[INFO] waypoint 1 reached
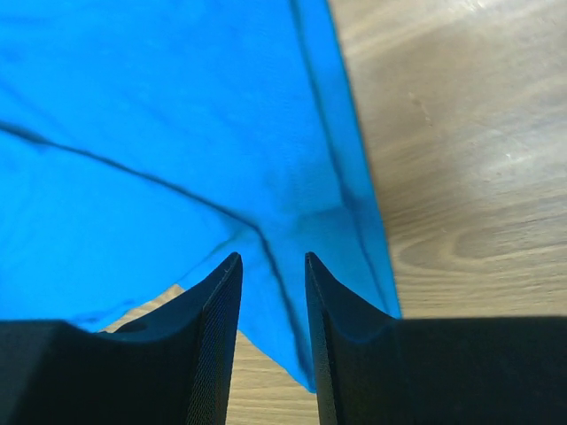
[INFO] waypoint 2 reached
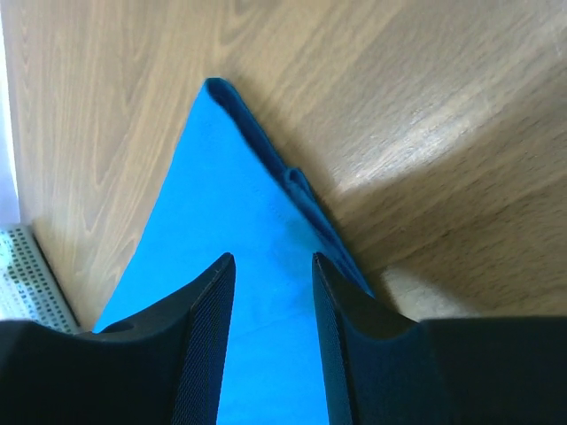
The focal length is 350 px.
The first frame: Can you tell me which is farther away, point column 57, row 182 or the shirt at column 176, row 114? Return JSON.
{"answer": "point column 57, row 182"}
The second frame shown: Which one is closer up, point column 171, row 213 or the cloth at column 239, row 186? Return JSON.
{"answer": "cloth at column 239, row 186"}
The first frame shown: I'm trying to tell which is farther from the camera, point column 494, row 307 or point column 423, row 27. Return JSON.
{"answer": "point column 494, row 307"}
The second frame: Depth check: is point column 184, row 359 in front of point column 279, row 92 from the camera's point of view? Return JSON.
{"answer": true}
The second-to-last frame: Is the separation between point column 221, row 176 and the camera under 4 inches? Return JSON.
{"answer": false}
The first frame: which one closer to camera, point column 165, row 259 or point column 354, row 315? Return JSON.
{"answer": "point column 354, row 315"}
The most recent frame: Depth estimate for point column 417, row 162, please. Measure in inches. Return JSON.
{"answer_in": 4.6}
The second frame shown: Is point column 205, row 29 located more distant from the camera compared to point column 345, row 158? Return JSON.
{"answer": true}
